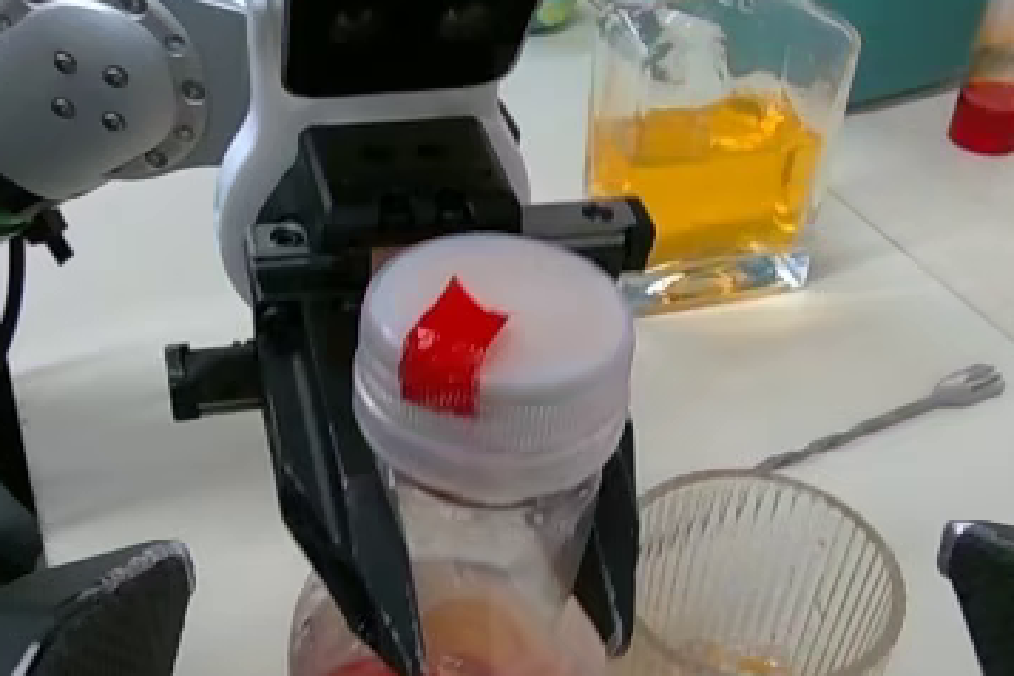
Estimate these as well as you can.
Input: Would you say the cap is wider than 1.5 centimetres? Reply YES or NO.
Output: YES
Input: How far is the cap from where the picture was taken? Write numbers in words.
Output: Fourteen centimetres
